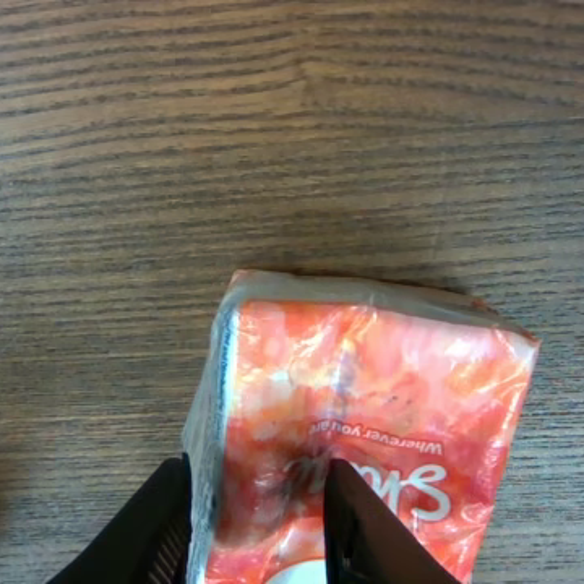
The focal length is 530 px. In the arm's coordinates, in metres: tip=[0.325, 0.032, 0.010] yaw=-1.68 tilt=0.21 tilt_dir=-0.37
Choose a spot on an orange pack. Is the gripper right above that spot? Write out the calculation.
Orange pack: at (369, 372)
Spot straight below the gripper: (256, 483)
Gap right in the picture ≈ 0.018 m
Gap up in the picture ≈ 0.022 m
Picture right, in the arm's axes = (cos(yaw), sin(yaw)) = (cos(-1.68), sin(-1.68)) = (-0.109, -0.994)
Picture up, in the arm's axes = (-sin(yaw), cos(yaw)) = (0.994, -0.109)
Move = gap right · picture right + gap up · picture up = 0.018 · (-0.109, -0.994) + 0.022 · (0.994, -0.109) = (0.020, -0.020) m
New position = tip + move = (0.325, 0.032) + (0.020, -0.020) = (0.345, 0.012) m
Length of the move = √(0.020² + (-0.020)²) = 0.028 m
Lined up (within 0.02 m)? 0.028 ≥ 0.02, so no
